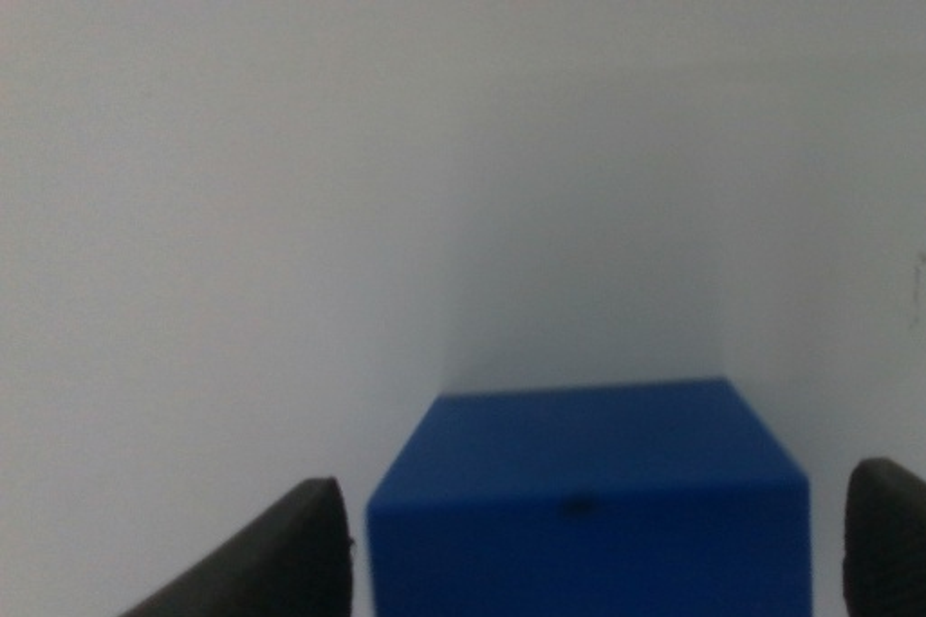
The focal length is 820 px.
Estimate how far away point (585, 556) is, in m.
0.106
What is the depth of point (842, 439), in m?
0.154
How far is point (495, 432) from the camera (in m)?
0.132
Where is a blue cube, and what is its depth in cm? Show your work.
Location: (587, 524)
Endpoints: (367, 514), (807, 514)
Size in the image = 807 - 367 = 440 px
True size ≈ 5.9 cm
Distance from the camera = focal length × true size / size in the image = 820 × 5.9 / 440 = 11.0 cm
